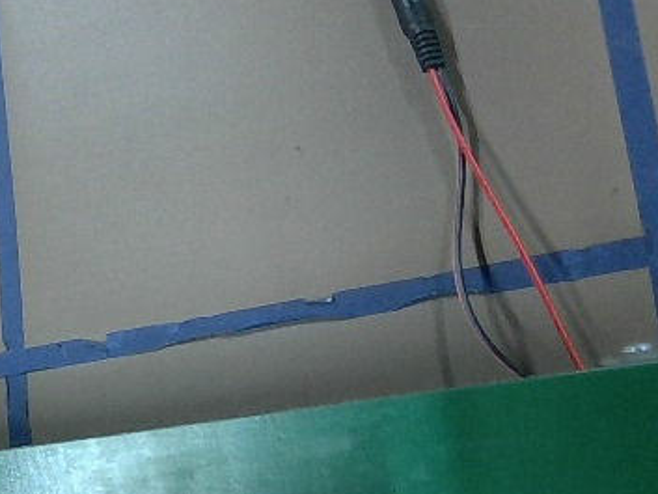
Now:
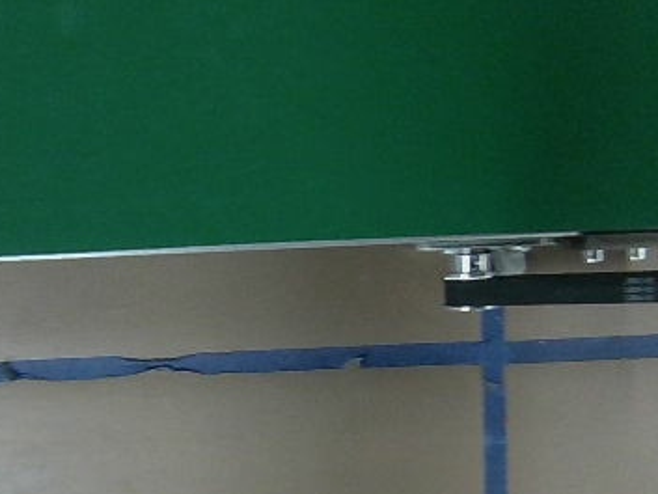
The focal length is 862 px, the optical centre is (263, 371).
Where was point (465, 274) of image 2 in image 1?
out of view
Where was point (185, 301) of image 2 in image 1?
out of view
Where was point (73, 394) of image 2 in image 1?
out of view
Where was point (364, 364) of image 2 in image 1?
out of view
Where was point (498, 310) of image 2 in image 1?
out of view
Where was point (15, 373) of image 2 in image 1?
out of view
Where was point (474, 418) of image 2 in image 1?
out of view
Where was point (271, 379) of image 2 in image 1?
out of view
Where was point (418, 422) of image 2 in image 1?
out of view
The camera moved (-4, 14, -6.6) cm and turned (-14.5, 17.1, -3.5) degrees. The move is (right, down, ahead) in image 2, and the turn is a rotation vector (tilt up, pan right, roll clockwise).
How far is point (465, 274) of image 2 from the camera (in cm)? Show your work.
Same point in image 1: out of view, so can't triangulate
Estimated depth ≈ 33.3 cm
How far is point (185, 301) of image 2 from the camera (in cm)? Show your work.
Same point in image 1: out of view, so can't triangulate
Estimated depth ≈ 38.1 cm
